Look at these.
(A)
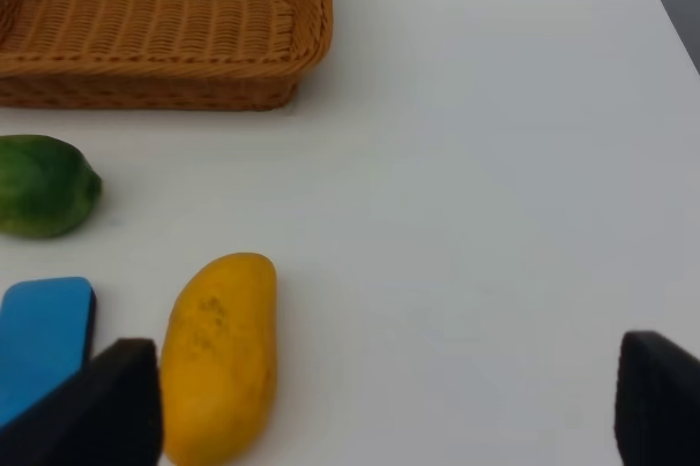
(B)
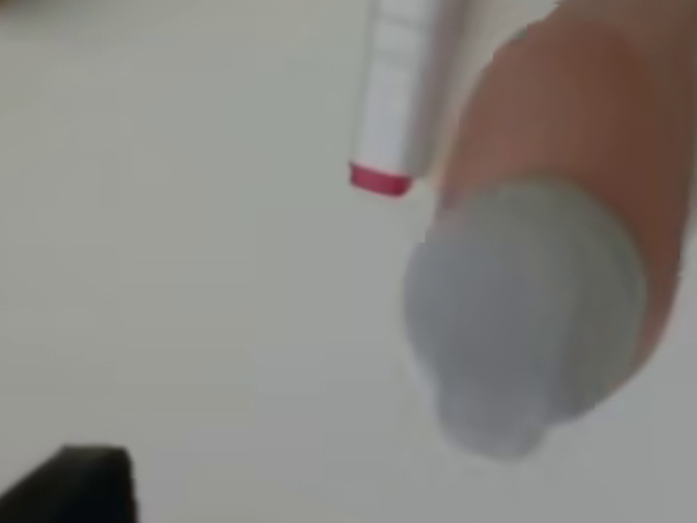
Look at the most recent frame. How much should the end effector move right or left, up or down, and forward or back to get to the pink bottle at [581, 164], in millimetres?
2 millimeters right; 16 millimeters up; 47 millimeters forward
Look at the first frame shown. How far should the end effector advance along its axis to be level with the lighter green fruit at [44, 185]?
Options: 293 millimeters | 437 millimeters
293 millimeters
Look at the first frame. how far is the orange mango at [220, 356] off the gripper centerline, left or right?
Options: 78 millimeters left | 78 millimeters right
78 millimeters left
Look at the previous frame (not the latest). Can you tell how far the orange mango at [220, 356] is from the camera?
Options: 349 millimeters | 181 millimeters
349 millimeters
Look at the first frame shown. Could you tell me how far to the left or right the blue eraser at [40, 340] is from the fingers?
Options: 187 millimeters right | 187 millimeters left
187 millimeters left
